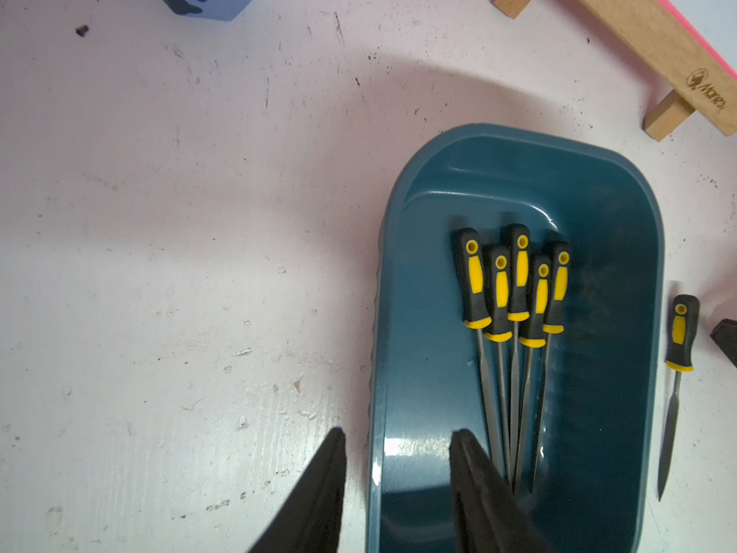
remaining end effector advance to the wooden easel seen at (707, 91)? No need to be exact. approx. 16cm
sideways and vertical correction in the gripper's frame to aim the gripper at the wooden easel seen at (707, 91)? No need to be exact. 20cm to the right, then 10cm up
